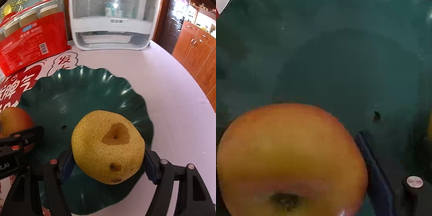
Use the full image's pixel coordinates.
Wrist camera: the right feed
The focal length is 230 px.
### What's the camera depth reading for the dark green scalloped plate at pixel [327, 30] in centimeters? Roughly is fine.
16

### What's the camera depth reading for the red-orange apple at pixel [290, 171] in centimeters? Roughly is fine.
7

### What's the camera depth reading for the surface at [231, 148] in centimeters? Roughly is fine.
8

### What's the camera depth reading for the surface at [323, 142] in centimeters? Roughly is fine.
8

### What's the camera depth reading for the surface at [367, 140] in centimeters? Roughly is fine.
10

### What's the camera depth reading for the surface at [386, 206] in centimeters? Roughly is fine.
8

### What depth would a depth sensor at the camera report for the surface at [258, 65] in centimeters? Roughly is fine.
13

